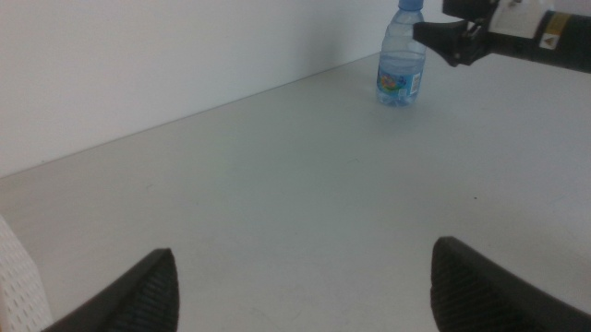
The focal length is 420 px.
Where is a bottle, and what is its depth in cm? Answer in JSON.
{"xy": [403, 50], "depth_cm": 57.8}
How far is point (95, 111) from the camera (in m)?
0.57
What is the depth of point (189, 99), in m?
0.63
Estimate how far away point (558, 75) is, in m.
0.69
